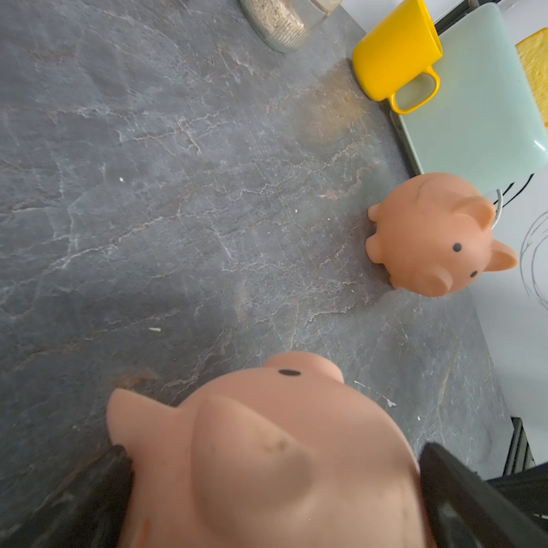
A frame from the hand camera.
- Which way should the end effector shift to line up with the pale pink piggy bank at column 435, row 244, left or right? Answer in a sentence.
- Compared with the jaws, the pale pink piggy bank at column 435, row 244 is off to the right.
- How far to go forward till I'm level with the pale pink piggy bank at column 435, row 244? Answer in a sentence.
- Moving straight along its axis, the tool tip reaches the level of the pale pink piggy bank at column 435, row 244 after 0.188 metres.
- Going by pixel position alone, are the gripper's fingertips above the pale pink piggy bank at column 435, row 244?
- No.
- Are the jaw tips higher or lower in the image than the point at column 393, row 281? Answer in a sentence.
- The jaw tips are lower in the image.
